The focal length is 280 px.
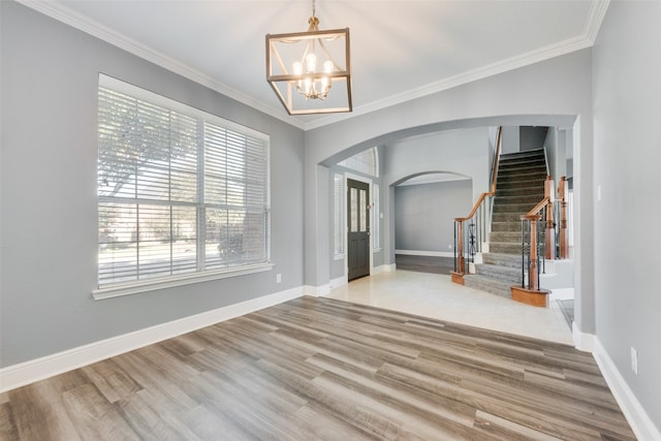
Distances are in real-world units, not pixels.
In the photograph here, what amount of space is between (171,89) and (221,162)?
90 centimetres

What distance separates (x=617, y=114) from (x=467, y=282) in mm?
3746

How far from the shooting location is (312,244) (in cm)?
456

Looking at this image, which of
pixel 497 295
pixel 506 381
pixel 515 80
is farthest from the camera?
pixel 497 295

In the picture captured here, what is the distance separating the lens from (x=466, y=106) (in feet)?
10.4

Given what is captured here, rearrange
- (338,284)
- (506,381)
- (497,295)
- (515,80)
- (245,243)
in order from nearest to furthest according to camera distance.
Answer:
(506,381) → (515,80) → (245,243) → (497,295) → (338,284)

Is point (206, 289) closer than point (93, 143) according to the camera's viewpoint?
No

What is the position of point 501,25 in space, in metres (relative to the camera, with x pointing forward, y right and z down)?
(2.39, 1.48, -1.69)

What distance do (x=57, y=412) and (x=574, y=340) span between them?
13.7ft

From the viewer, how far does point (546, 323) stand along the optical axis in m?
3.18

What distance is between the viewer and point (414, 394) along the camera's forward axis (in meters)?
1.88

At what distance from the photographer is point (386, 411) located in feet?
5.60

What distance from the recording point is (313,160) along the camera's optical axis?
4.55 m

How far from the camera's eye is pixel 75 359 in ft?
7.42

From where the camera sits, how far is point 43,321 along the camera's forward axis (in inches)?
83.4

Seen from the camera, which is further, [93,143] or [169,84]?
[169,84]

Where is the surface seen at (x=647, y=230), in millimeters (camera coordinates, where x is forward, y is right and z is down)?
(1461, 1680, 55)

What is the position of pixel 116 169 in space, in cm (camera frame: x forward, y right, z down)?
(251, -196, -46)

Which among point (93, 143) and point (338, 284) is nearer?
point (93, 143)

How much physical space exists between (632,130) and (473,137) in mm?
4770

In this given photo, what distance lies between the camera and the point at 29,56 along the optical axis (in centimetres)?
210

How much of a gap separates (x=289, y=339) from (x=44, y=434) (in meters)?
1.74

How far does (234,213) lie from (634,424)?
3.78 m
